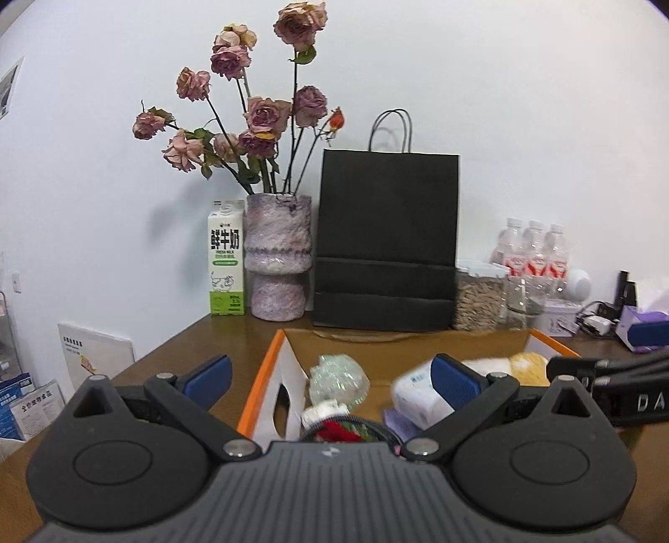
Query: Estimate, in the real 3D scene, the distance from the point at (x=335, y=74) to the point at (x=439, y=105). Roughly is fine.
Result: 25 centimetres
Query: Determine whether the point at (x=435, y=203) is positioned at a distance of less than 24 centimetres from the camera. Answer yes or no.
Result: No
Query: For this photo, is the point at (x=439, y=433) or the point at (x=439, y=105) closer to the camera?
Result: The point at (x=439, y=433)
